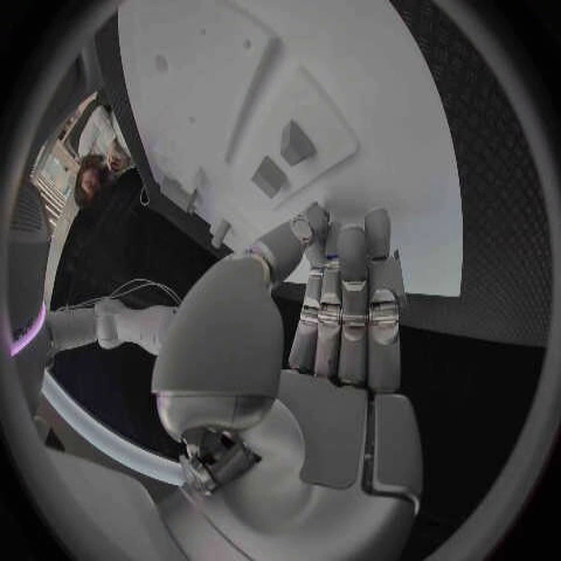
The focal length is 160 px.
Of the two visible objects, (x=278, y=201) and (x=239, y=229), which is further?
(x=239, y=229)

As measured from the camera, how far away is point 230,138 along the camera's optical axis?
11.1 centimetres

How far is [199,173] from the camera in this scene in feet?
0.57

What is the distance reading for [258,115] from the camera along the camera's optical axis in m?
0.09

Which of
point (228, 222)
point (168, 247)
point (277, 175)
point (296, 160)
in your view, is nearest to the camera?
point (296, 160)

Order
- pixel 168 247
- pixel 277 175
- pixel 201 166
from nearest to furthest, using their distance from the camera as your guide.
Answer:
pixel 277 175, pixel 201 166, pixel 168 247

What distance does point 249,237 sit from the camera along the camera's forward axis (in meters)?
0.26

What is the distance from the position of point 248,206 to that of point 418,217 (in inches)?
7.13

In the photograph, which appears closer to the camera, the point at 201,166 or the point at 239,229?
the point at 201,166

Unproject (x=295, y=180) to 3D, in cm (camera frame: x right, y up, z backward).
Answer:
(0.9, 6.4, -11.8)

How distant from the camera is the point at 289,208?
16.1cm

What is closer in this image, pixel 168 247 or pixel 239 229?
pixel 239 229

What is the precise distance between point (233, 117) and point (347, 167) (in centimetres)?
9.0

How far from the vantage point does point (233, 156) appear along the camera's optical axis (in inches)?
5.28

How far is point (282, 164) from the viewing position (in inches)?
4.29

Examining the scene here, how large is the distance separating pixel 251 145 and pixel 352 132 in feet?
0.25

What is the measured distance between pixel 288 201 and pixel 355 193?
0.07 m

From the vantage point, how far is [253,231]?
0.24 metres

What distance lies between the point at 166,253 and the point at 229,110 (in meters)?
0.73

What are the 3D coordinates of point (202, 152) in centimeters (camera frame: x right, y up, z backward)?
(-8.7, 11.1, -13.9)

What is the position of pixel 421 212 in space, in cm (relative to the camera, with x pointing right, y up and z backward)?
(9.9, 4.0, -8.6)

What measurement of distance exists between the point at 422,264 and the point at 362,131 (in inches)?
4.60

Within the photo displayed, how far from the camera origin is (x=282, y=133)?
84 mm
